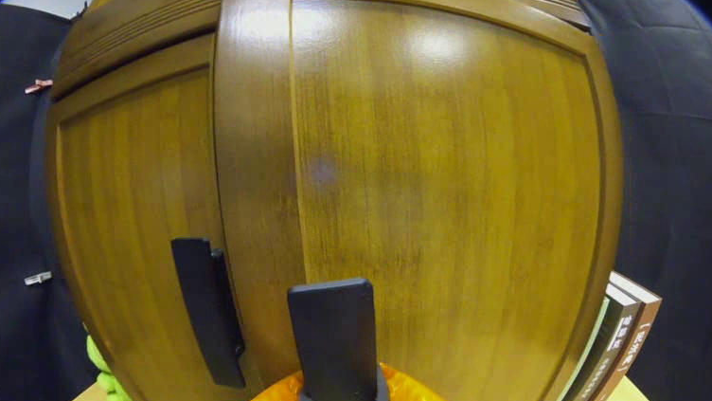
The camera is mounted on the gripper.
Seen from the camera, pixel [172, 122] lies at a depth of 0.194 m.
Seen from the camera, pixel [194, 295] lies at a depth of 0.175 m.
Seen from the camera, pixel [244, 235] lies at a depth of 0.134 m.
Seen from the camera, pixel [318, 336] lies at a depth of 0.099 m.
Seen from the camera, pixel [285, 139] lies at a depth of 0.134 m.
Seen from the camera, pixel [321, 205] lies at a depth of 0.158 m.
